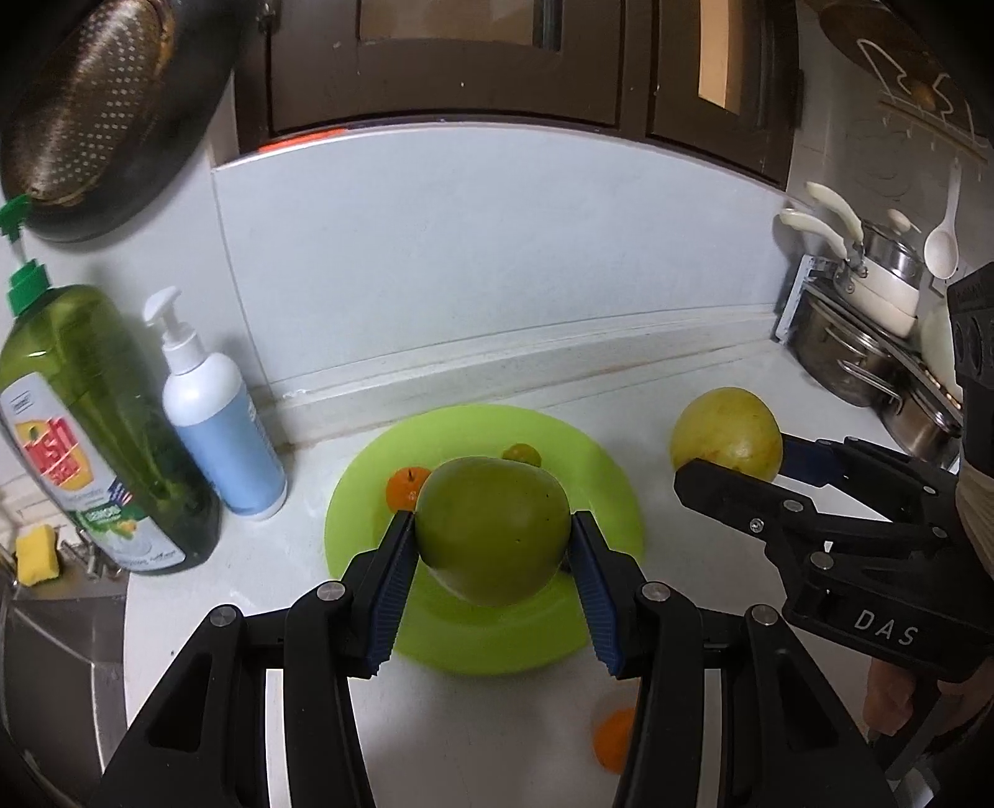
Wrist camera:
Q1. Looking at the picture, what's the actual width of the green apple seen at (491, 523)?
A1. about 1.7 inches

Q2. Quick one: depth of the green apple seen at (491, 523)?
A2. about 3.8 inches

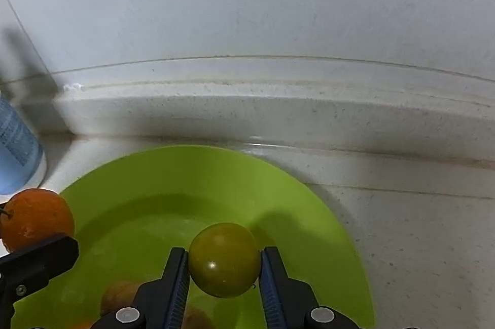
Q3. Looking at the picture, what's the actual width of the yellow-green round fruit seen at (223, 256)?
A3. about 1.1 inches

Q4. Quick one: depth of the small orange fruit seen at (34, 215)?
A4. about 5.0 inches

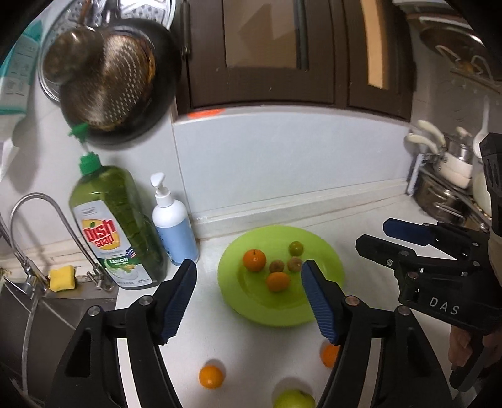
Q5. Looking at the picture, what's the actual width of the small orange seen at (278, 281)?
A5. about 1.5 inches

Q6. Quick one: depth of the green dish-soap bottle?
A6. about 9.2 inches

